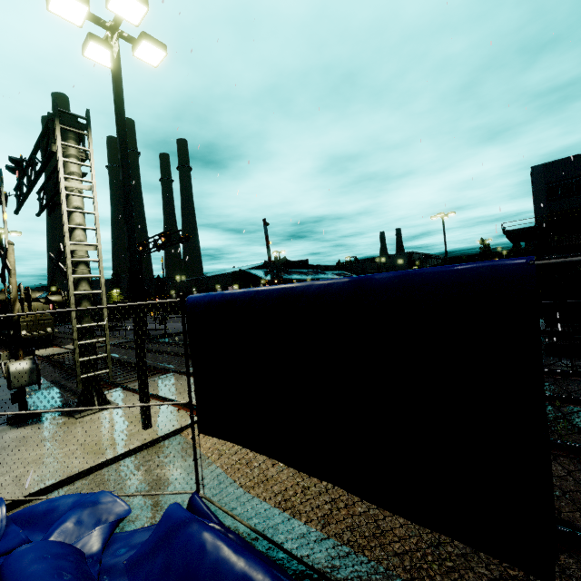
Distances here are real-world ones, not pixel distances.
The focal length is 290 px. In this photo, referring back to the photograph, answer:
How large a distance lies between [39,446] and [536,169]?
46388 millimetres

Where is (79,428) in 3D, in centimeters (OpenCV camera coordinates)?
(-540, 352, 744)

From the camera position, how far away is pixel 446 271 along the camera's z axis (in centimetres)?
206

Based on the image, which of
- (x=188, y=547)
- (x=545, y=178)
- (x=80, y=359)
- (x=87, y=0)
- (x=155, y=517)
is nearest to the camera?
(x=188, y=547)

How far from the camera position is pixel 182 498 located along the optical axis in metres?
4.62

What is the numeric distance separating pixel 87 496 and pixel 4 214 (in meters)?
8.76

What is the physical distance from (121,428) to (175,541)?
4783 mm

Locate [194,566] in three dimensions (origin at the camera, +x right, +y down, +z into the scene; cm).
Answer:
(-100, 289, 304)

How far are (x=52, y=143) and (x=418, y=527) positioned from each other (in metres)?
12.1

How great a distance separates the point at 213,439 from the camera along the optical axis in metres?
6.36

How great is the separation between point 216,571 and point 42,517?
3.21 metres

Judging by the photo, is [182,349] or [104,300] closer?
[104,300]

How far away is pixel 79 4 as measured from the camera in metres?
6.39

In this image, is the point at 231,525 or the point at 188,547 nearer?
the point at 188,547

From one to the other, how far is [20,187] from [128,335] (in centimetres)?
2295

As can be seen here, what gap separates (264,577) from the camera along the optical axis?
9.22ft

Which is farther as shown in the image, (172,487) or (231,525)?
(172,487)

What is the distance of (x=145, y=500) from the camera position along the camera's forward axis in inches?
183

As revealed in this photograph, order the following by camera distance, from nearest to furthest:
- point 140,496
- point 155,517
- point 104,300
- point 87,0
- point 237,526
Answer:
1. point 237,526
2. point 155,517
3. point 140,496
4. point 87,0
5. point 104,300

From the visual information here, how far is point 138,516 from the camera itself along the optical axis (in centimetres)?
432

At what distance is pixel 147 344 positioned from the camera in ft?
76.4

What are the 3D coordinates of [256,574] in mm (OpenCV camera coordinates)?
(-334, 2781, 2848)

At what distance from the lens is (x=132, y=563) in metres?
3.42
